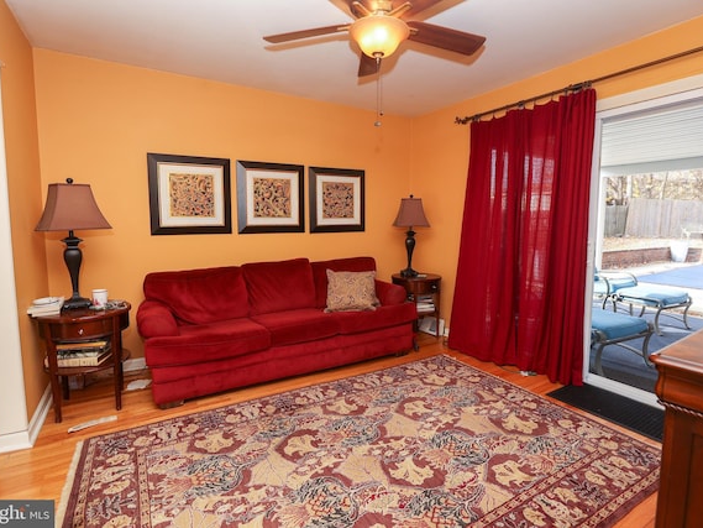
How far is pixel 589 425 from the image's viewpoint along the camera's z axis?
2.43 m

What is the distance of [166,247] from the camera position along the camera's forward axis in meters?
3.52

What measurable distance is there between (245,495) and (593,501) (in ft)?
5.40

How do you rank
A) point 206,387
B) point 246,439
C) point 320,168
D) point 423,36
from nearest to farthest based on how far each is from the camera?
1. point 423,36
2. point 246,439
3. point 206,387
4. point 320,168

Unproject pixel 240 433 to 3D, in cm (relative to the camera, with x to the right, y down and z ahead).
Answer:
(-69, 105, 243)

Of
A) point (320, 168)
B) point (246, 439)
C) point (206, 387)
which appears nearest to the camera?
point (246, 439)

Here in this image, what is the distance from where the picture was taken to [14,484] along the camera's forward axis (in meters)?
1.99

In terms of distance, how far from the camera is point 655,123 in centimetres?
350

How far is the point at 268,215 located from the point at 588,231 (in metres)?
2.86

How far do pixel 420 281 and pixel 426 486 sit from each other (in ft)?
7.65

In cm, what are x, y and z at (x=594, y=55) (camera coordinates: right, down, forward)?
(185, -159, 289)

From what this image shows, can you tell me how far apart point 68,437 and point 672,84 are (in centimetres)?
442

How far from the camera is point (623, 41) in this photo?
8.80 ft

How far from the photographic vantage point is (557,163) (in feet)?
10.0

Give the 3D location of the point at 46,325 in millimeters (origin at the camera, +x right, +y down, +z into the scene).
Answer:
(-1910, 387, 2501)

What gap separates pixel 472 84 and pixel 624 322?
253 cm

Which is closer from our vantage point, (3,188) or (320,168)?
(3,188)

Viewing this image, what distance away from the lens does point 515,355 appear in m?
3.45

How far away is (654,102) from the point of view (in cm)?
257

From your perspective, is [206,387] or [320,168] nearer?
[206,387]

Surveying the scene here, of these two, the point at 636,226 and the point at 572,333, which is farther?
the point at 636,226

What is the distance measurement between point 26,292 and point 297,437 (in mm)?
1912

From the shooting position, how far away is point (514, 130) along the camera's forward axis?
11.2ft
